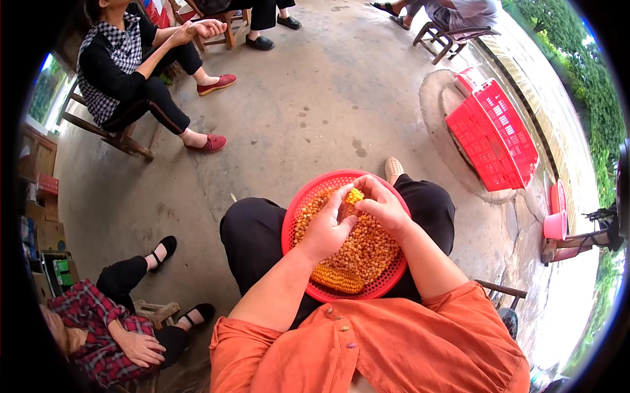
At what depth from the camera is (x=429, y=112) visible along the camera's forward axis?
106.2 cm

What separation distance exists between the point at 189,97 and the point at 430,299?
1.387 m

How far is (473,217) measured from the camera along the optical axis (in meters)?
0.987

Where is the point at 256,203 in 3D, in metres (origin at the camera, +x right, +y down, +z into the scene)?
(-0.153, 0.027, 0.427)

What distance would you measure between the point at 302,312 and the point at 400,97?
3.883 ft

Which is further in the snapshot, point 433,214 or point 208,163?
point 208,163

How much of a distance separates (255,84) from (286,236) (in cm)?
93.0

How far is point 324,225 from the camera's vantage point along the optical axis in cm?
35.7

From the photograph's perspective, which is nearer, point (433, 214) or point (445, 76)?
point (433, 214)

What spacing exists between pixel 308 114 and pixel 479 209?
1170 millimetres

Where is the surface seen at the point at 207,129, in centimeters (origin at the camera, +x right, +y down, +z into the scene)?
(-60.7, -31.5, 87.3)

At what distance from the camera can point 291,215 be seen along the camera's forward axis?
0.422 meters

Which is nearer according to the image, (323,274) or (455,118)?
(323,274)

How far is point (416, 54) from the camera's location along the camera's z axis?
4.029ft

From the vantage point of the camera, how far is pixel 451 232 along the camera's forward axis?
0.405 m

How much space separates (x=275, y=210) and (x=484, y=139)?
1088mm

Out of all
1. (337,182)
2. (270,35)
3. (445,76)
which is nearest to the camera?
(337,182)

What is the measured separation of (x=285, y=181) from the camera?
0.871 meters

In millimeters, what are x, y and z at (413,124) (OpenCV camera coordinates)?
(487, -371, 1018)

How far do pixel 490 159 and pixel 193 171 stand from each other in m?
1.573

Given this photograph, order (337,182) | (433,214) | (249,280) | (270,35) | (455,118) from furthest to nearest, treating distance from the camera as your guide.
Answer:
(270,35), (455,118), (337,182), (433,214), (249,280)

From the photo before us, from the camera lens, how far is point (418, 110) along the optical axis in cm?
106.0

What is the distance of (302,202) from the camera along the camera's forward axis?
0.461 meters
